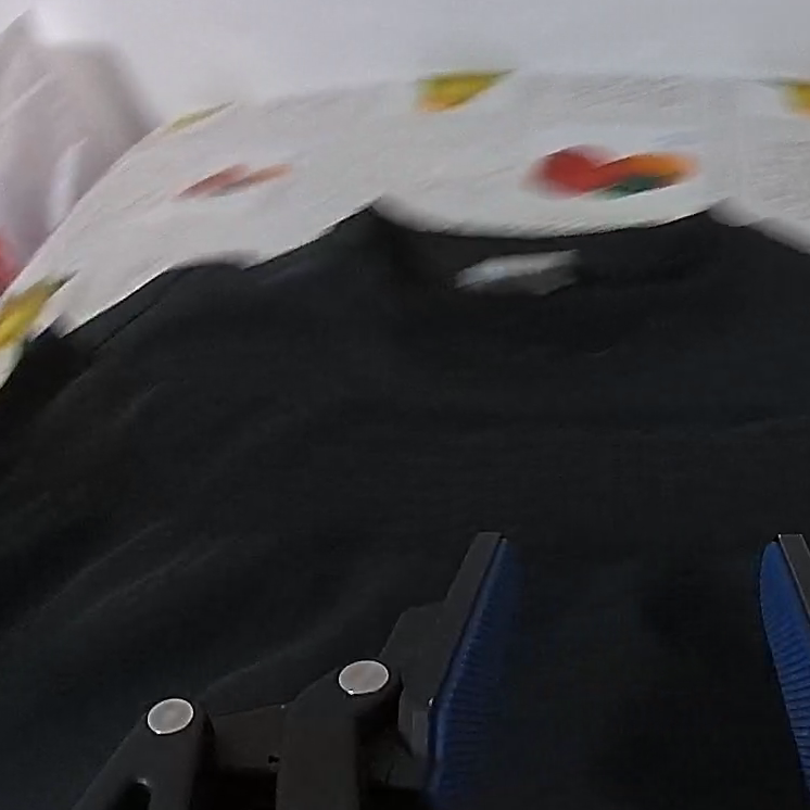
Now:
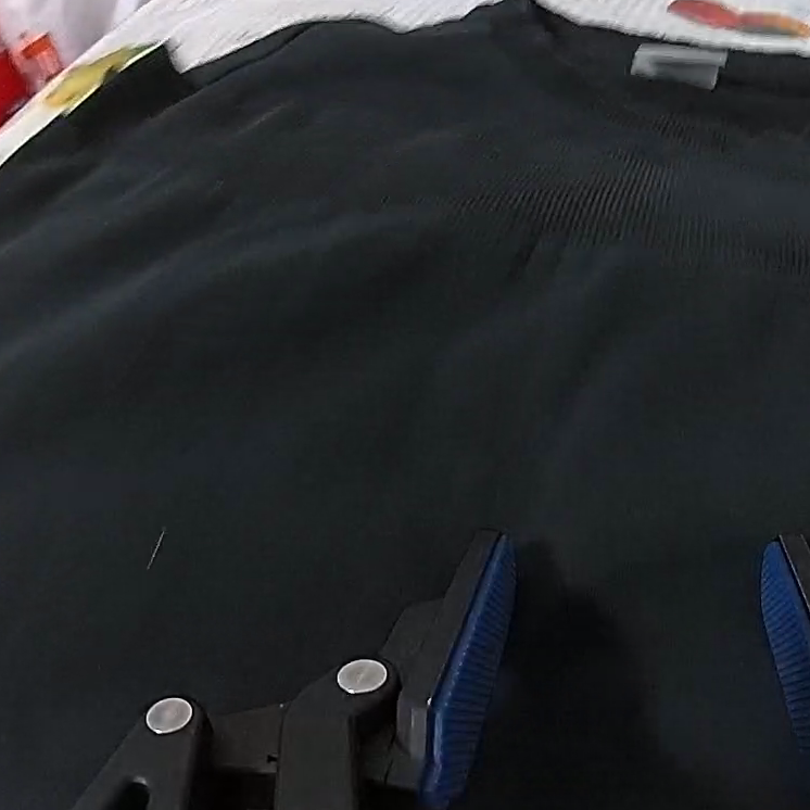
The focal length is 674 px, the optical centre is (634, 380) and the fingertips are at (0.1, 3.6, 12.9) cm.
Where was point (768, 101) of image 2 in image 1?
[612, 297]
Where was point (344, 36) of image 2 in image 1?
[205, 288]
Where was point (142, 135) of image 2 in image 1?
[53, 416]
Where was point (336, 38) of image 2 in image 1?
[198, 291]
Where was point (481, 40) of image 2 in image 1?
[326, 279]
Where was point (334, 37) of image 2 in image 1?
[197, 290]
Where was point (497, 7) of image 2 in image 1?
[345, 227]
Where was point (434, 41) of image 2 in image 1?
[283, 287]
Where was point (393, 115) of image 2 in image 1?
[243, 391]
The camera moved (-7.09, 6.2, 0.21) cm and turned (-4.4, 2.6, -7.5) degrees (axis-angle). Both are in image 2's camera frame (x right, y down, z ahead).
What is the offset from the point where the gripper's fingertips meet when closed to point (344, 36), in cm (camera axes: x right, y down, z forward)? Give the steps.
Same point in image 1: (205, 288)
Lens distortion: too large to triangulate
Depth by eye ≈ 25.2 cm
Right of the camera ≈ -12.9 cm
Down from the camera ≈ -15.4 cm
Offset = (right, down, depth) − fingertips = (-12.9, -15.4, 25.2) − (0.1, 3.6, 12.9) = (-13.0, -19.0, 12.3) cm
If I closed now, would that point be between the fingertips? no
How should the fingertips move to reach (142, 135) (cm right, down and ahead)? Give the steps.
Same point in image 1: (53, 416)
Lens distortion: too large to triangulate
Depth by eye ≈ 20.7 cm
Right of the camera ≈ -20.1 cm
Down from the camera ≈ -10.0 cm
Offset = (right, down, depth) − fingertips = (-20.1, -10.0, 20.7) − (0.1, 3.6, 12.9) = (-20.2, -13.6, 7.8) cm
If I closed now, would that point be between the fingertips? no
